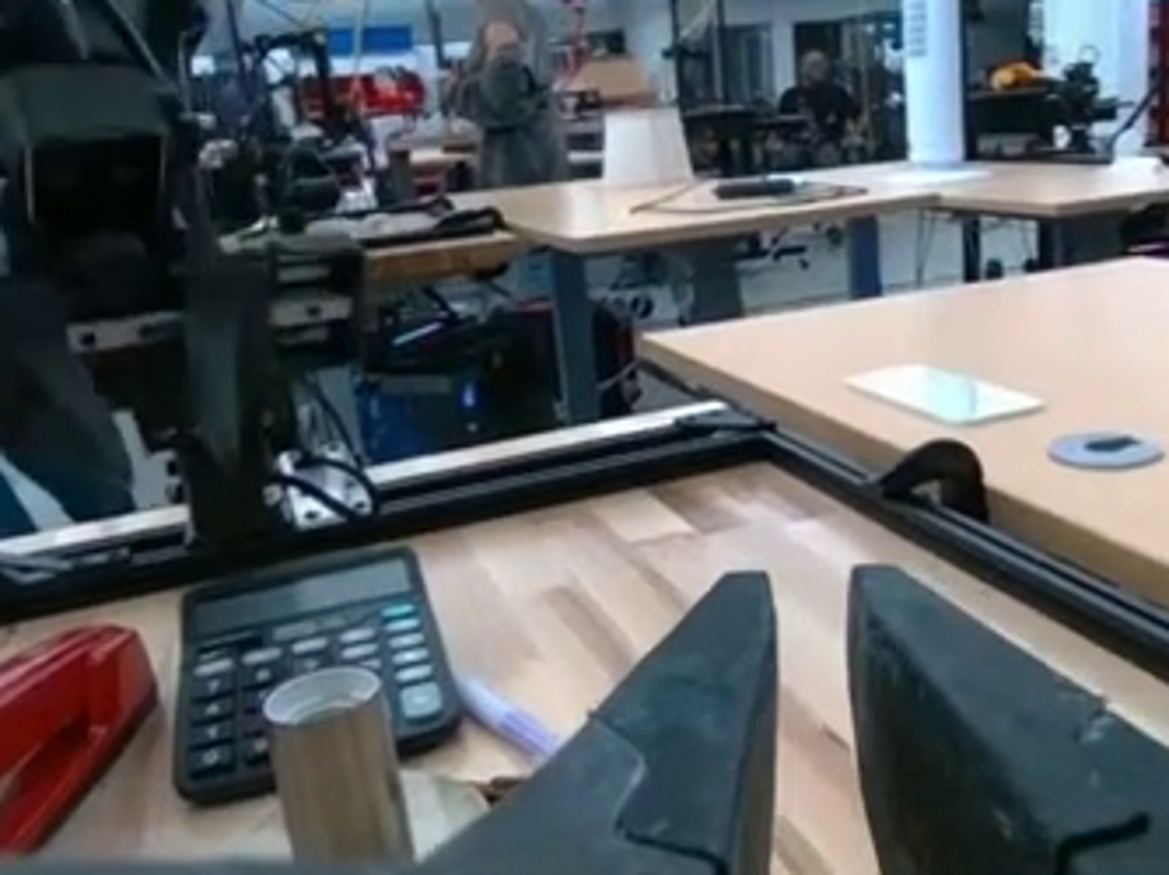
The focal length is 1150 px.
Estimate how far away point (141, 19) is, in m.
0.598
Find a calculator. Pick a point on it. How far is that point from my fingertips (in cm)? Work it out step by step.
Where the fingertips would meet: at (818, 637), depth: about 10.9 cm
Calculator: at (316, 614), depth: about 56.3 cm
Forward = object depth - fingertip depth = 56.3 - 10.9 = 45.4 cm
Right of the fingertips: about -20.4 cm
Down from the fingertips: about 6.6 cm
Total distance = sqrt(forward^2 + right^2 + down^2) = sqrt(45.4^2 + (-20.4)^2 + 6.6^2) = 50.2 cm
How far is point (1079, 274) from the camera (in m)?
1.434
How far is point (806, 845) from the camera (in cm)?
40.5
